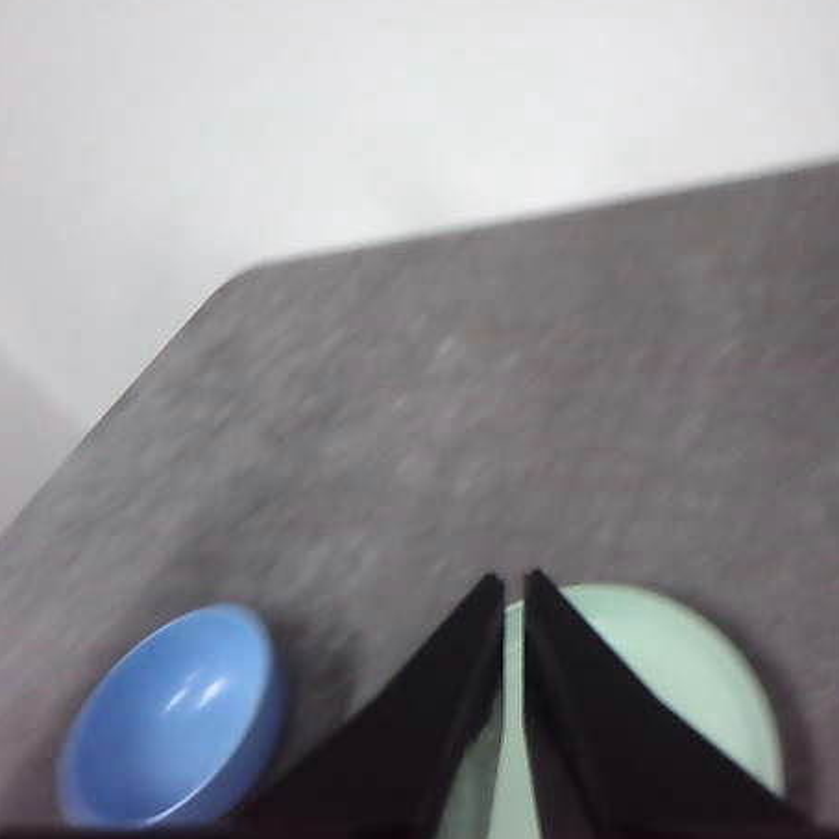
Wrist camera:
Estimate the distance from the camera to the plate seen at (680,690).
Somewhere near 41.1 centimetres.
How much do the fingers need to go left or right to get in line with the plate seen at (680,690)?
I'd say 8.3 centimetres to the right.
